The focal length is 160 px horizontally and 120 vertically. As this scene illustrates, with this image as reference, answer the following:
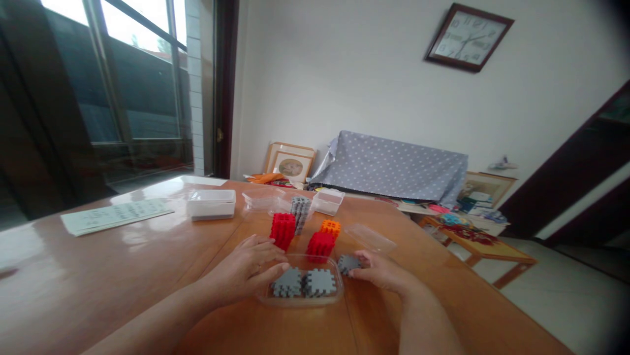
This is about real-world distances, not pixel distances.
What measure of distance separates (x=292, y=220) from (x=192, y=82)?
1587mm

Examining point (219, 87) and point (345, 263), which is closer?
point (345, 263)

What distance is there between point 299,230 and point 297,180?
1.148 meters

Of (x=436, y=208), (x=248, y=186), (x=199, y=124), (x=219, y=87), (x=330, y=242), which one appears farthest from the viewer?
(x=436, y=208)

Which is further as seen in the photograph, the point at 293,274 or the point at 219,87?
the point at 219,87

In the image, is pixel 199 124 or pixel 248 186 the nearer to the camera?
pixel 248 186

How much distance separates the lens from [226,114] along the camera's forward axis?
1.267m

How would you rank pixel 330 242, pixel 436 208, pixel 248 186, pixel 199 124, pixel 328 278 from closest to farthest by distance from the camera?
1. pixel 328 278
2. pixel 330 242
3. pixel 248 186
4. pixel 199 124
5. pixel 436 208

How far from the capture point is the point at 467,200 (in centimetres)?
202.9

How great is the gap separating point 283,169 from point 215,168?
0.640 meters

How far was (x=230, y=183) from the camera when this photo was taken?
0.832 meters

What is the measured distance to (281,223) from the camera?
14.39 inches

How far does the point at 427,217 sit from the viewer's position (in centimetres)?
157.9

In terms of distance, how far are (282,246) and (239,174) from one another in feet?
5.675

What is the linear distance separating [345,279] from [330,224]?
17.3 cm

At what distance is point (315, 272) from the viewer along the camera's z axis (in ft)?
1.104

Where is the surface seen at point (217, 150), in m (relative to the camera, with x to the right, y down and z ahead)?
(-0.888, -0.369, 1.402)

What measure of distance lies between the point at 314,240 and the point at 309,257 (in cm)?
6.4

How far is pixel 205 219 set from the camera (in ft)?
1.695

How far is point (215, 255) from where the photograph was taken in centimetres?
37.7

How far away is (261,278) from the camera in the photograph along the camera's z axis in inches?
9.74

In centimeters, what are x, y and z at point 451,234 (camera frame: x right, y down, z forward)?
(112.3, 57.7, 130.7)

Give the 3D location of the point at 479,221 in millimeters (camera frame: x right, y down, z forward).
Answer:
(1774, 568, 1719)
